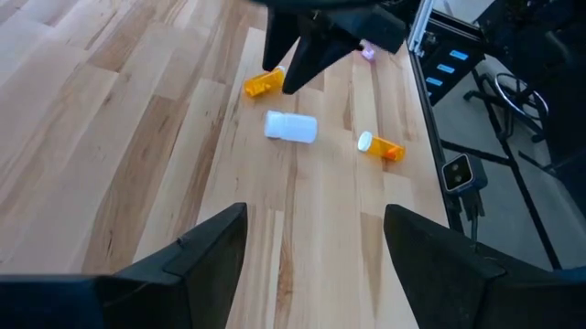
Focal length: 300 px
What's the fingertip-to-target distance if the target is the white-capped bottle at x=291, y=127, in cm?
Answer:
26.4 cm.
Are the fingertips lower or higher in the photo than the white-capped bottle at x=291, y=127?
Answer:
Lower.
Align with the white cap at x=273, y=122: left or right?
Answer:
Left.
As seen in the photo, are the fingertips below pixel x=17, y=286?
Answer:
No.
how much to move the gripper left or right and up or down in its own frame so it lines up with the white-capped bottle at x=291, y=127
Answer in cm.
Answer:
Left 1.5 cm, down 2.3 cm.
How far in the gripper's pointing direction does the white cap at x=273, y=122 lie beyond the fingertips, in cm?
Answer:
26.2 cm.
